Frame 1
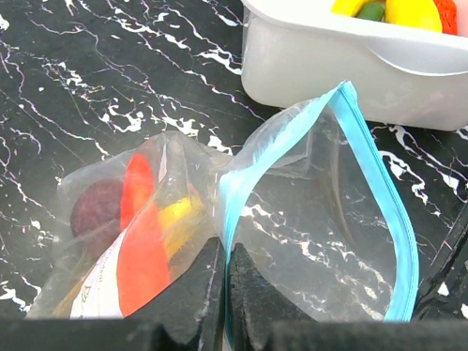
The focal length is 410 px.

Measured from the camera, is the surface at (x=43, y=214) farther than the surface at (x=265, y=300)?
Yep
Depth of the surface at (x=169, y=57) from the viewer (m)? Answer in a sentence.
Relative to the camera, the surface at (x=169, y=57) sits at a depth of 0.453 m.
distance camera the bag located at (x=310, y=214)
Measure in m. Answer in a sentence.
From the lens, the bag located at (x=310, y=214) is about 0.393 m away.
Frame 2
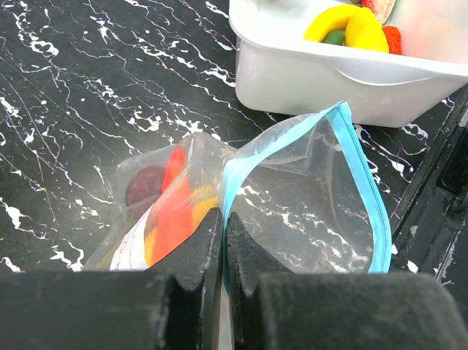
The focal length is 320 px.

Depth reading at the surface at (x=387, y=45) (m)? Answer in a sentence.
The camera's distance to the surface at (x=387, y=45) comes out to 0.474 m.
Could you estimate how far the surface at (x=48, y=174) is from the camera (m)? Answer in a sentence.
The distance from the camera to the surface at (x=48, y=174) is 0.364 m.
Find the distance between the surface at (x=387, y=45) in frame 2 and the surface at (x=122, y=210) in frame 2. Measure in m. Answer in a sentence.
As the crow flies, the surface at (x=387, y=45) in frame 2 to the surface at (x=122, y=210) in frame 2 is 0.442 m.
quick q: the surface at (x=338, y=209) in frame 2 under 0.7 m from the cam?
Yep
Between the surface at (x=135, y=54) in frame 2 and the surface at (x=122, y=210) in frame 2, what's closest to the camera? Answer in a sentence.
Checking the surface at (x=135, y=54) in frame 2 against the surface at (x=122, y=210) in frame 2, the one with less depth is the surface at (x=122, y=210) in frame 2.
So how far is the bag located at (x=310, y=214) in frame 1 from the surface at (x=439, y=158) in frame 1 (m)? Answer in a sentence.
The direct distance between the bag located at (x=310, y=214) in frame 1 and the surface at (x=439, y=158) in frame 1 works out to 0.171 m.
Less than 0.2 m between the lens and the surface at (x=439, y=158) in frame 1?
Nope
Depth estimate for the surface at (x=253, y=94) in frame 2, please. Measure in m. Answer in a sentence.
The camera depth at the surface at (x=253, y=94) in frame 2 is 0.404 m.
